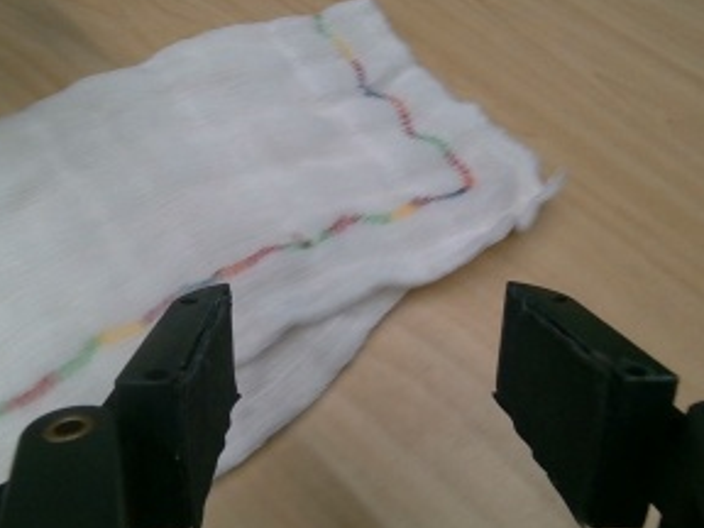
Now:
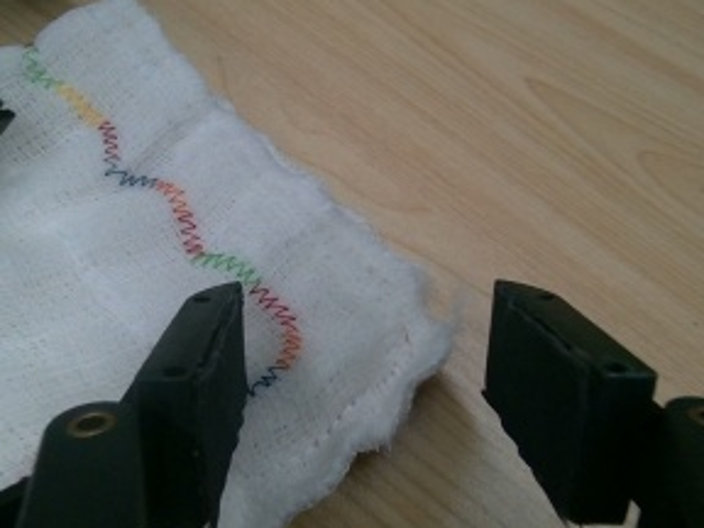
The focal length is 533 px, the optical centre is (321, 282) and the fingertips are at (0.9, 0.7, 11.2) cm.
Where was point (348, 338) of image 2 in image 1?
[498, 181]
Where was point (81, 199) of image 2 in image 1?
[346, 97]
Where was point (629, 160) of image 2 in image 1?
[660, 122]
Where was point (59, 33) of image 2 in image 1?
[334, 11]
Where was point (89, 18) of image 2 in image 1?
[349, 6]
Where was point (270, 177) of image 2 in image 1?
[450, 102]
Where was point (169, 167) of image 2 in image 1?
[393, 89]
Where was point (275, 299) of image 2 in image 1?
[459, 160]
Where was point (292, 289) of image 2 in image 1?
[468, 155]
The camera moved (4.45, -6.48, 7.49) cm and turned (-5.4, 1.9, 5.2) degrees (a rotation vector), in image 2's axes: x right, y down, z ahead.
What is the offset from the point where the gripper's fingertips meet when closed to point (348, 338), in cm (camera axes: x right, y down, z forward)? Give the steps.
In image 1: (498, 181)
Lens distortion: small
Corrected for the turn = (498, 181) rotated by (5.4, -1.9, -5.2) degrees = (470, 114)
Shift in y = 114 - 338 = -224 px
Pixels from centre = 114 - 282 = -168 px
Depth = (focal length * move down - pixels from centre * move ahead) / shift = (533 * (-6.48) - (-168) * 7.49) / (-224) = (-3453.84 - (-1258.32)) / (-224) = -2195.52 / (-224) = 9.8 cm
Right of the camera = (x - centre x) * depth / focal length = (348 - 321) * 9.8 / 533 = 0.5 cm
Down from the camera = (y - centre y) * depth / focal length = (338 - 282) * 9.8 / 533 = 1.0 cm
Offset = (right, down, depth) - fingertips = (0.5, 1.0, 9.8) - (0.9, 0.7, 11.2) = (-0.4, 0.3, -1.4) cm
Would the fingertips close on that exact spot? yes
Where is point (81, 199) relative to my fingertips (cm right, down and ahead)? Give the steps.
In image 1: (346, 97)
Lens distortion: small
Corrected for the turn = (346, 97) rotated by (5.4, -1.9, -5.2) degrees = (309, 38)
Shift in x = 309 - 81 = 228 px
Pixels from centre = 309 - 321 = -12 px
Depth = (focal length * move right - pixels from centre * move ahead) / shift = (533 * 4.45 - (-12) * 7.49) / 228 = (2371.85 - (-89.88)) / 228 = 2461.73 / 228 = 10.8 cm
Right of the camera = (x - centre x) * depth / focal length = (81 - 321) * 10.8 / 533 = -4.9 cm
Down from the camera = (y - centre y) * depth / focal length = (199 - 282) * 10.8 / 533 = -1.7 cm
Offset = (right, down, depth) - fingertips = (-4.9, -1.7, 10.8) - (0.9, 0.7, 11.2) = (-5.8, -2.4, -0.4) cm
Would the fingertips close on that exact spot? no
